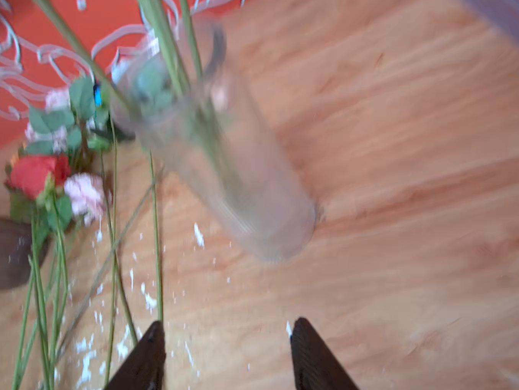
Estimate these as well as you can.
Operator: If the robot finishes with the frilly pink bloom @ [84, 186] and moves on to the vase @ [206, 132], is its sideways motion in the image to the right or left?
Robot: right
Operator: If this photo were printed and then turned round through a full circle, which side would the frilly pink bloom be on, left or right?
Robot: left
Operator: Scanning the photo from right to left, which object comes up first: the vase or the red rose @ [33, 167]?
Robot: the vase
